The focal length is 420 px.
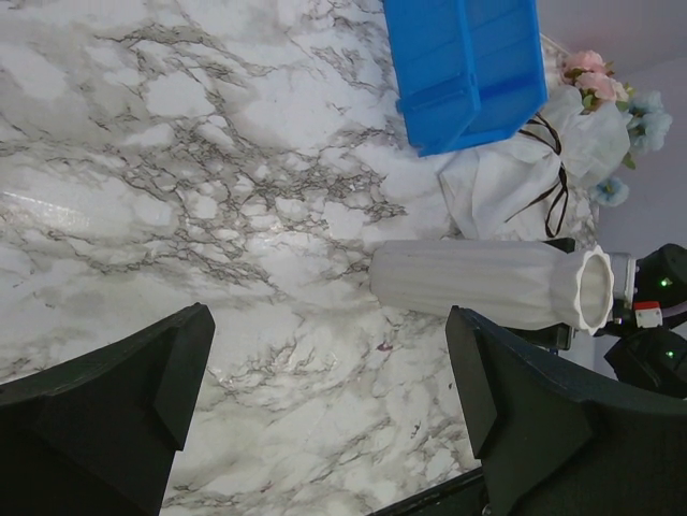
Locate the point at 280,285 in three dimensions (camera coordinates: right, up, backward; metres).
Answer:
(-0.069, -0.023, -0.436)

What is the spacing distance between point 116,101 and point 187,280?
158mm

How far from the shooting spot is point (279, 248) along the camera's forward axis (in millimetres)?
433

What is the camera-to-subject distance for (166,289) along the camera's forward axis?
0.369m

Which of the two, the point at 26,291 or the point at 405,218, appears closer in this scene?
the point at 26,291

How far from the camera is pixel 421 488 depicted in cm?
57.6

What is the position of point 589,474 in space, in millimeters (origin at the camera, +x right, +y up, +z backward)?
(39, -34, -66)

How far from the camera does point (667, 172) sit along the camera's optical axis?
31.81 inches

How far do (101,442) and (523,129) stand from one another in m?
0.707

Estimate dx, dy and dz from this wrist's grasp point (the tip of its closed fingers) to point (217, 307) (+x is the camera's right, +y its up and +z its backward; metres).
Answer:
(-0.116, -0.023, -0.247)

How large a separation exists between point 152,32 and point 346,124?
209 millimetres

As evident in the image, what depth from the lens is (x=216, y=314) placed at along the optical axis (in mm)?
396

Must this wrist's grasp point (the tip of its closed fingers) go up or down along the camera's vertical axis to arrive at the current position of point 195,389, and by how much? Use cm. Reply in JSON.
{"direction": "down", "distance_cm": 2.3}

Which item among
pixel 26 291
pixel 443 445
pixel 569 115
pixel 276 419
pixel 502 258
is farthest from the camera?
pixel 569 115

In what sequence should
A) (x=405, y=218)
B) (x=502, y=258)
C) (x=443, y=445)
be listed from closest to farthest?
1. (x=502, y=258)
2. (x=405, y=218)
3. (x=443, y=445)

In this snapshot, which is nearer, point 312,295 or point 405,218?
point 312,295

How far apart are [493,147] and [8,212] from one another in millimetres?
558

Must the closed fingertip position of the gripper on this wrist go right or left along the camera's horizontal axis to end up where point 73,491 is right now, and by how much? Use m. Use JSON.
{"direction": "left", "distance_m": 0.044}

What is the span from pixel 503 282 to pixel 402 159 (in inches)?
9.07

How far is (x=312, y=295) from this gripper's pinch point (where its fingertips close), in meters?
0.312

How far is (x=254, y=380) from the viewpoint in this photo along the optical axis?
422mm

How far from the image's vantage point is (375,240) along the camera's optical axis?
50.9 centimetres

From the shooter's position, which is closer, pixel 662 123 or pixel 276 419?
pixel 276 419

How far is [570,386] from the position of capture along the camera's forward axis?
7.8 cm

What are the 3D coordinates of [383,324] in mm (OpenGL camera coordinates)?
(45, -75, -523)

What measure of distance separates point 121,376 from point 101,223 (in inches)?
11.46

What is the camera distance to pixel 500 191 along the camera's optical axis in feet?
2.012
